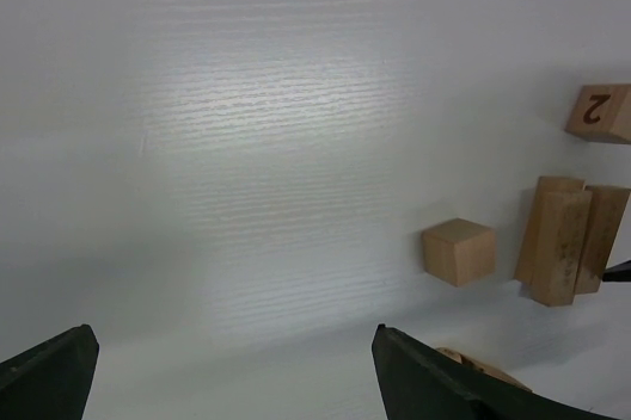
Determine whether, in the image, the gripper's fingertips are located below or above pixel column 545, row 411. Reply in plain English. The gripper's fingertips appear above pixel column 545, row 411 in the image.
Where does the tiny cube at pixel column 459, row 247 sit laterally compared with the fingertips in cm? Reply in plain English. In the left-right direction, the tiny cube at pixel column 459, row 247 is displaced from the claw by 12.9 cm right.
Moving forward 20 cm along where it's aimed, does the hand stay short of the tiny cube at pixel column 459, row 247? no
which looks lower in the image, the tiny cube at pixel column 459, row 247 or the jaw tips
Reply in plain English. In the image, the jaw tips appear lower than the tiny cube at pixel column 459, row 247.
